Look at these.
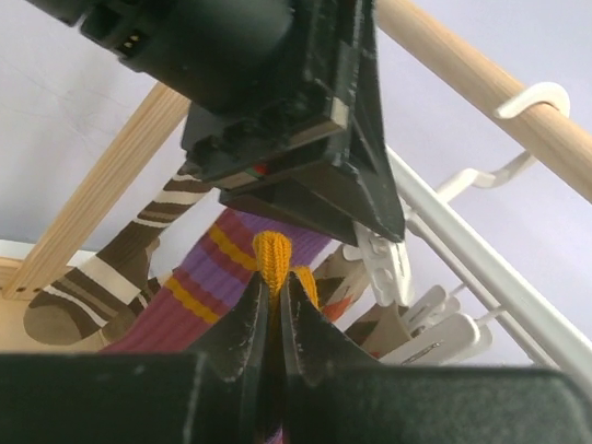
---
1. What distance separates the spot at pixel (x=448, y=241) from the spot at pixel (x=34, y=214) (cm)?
66.1
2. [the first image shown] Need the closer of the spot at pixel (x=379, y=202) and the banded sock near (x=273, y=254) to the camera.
banded sock near (x=273, y=254)
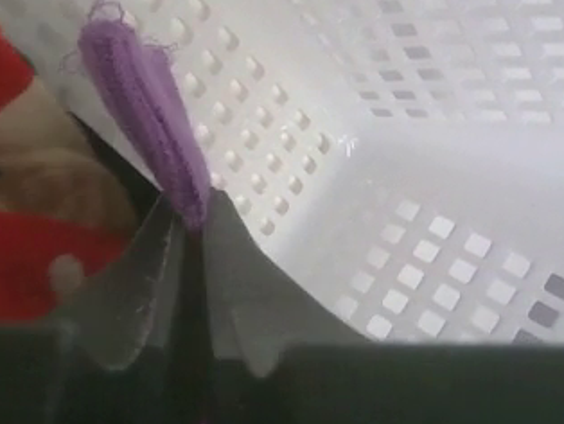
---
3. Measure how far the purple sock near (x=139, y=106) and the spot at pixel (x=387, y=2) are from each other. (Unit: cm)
10.5
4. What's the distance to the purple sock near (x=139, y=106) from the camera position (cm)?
12.2
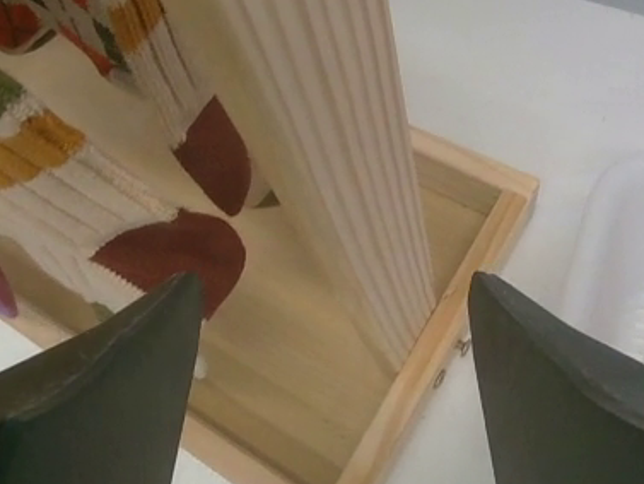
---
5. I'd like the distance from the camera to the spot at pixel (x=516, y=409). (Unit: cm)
11.3
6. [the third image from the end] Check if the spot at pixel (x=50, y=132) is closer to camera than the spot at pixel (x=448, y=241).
No
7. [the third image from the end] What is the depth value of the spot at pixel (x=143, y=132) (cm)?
48.4
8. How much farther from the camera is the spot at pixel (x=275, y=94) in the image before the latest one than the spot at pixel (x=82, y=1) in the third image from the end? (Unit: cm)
12.2
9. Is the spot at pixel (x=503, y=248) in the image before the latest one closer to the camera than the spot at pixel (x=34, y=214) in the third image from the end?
Yes
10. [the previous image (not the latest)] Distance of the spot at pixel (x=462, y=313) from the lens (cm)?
24.6
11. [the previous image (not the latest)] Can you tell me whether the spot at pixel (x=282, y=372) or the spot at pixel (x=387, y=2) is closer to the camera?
spot at pixel (x=282, y=372)
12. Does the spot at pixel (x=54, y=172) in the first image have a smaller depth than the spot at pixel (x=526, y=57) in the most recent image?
No
